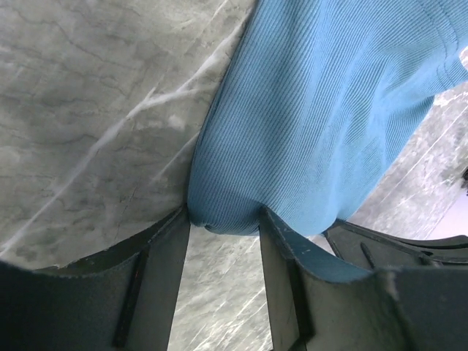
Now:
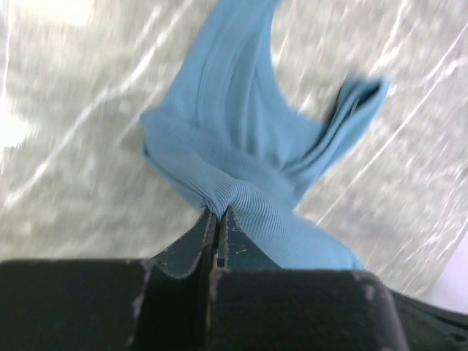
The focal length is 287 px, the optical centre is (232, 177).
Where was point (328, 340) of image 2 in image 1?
on the gripper
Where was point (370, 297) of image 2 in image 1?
on the gripper
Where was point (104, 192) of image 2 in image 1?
hidden
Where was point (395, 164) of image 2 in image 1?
[418, 177]
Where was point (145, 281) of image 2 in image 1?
on the gripper
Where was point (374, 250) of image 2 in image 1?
hidden
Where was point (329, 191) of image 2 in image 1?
[363, 211]
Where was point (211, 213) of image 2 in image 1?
on the gripper
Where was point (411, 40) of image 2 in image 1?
out of view
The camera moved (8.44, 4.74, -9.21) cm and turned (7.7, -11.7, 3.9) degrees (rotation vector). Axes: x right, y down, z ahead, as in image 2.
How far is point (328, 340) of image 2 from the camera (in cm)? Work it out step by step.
In image 1: it moves with the camera, so can't triangulate
Depth by eye: about 2.9 cm
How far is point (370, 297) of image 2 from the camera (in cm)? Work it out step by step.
In image 1: it moves with the camera, so can't triangulate
Depth by eye: about 3.1 cm
